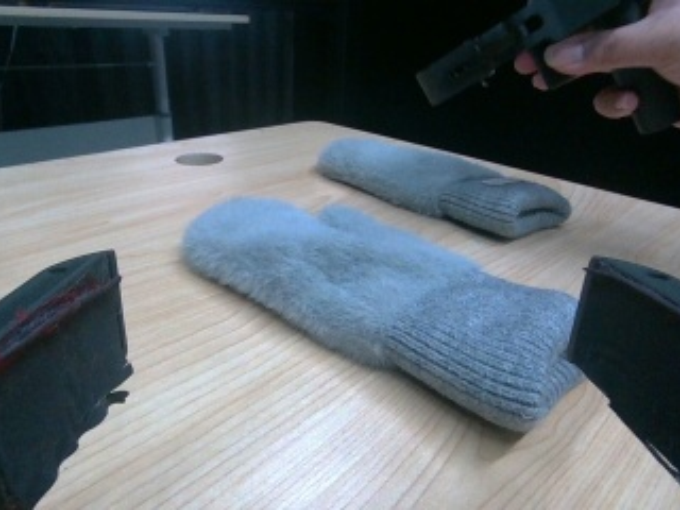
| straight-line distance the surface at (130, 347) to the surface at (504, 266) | 9 inches |
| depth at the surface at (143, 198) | 15 inches |
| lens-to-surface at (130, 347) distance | 8 inches |
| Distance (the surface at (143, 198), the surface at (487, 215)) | 11 inches |
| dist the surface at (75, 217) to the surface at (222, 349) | 8 inches |
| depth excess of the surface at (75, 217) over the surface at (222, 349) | 5 inches |
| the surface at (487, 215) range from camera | 13 inches |
